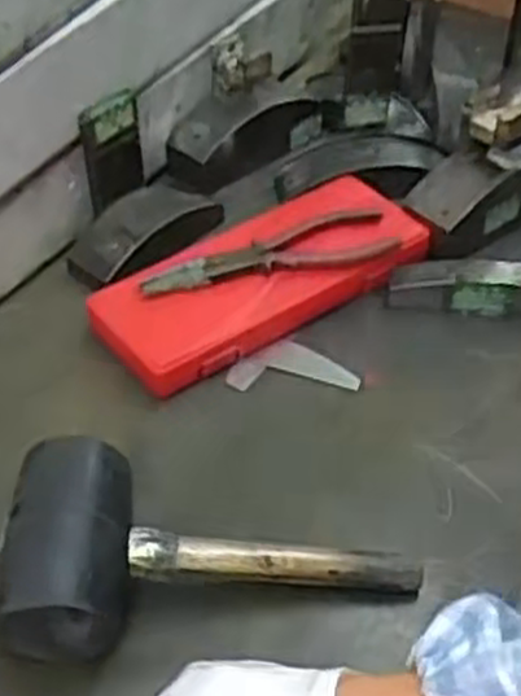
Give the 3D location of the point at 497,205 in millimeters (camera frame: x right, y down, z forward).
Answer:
(181, -109, 796)

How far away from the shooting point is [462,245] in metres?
0.79

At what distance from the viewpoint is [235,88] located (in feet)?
2.78

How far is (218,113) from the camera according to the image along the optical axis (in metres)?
0.86

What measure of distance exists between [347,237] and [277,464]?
204 mm

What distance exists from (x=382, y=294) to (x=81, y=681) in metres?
0.37

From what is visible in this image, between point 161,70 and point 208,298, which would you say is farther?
point 161,70

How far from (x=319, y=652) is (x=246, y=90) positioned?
1.612 ft

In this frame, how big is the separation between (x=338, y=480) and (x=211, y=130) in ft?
1.18

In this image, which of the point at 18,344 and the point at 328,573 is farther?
the point at 18,344

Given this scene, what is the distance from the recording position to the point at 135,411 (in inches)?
27.01

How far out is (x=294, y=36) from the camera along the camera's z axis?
999mm

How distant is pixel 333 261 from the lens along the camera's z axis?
74.4 centimetres

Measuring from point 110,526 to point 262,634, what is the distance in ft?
0.36

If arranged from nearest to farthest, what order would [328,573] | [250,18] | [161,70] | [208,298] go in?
1. [328,573]
2. [208,298]
3. [161,70]
4. [250,18]

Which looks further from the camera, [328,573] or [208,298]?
[208,298]

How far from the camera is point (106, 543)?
52.8cm

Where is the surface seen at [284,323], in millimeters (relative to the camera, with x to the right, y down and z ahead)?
(16, -17, 722)

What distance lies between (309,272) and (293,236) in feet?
0.13

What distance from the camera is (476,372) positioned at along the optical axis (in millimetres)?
715

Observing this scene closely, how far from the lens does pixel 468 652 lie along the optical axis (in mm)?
409

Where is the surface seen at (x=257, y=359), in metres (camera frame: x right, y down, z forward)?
(-0.003, 0.009, 0.710)

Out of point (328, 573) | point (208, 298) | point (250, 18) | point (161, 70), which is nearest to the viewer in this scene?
point (328, 573)
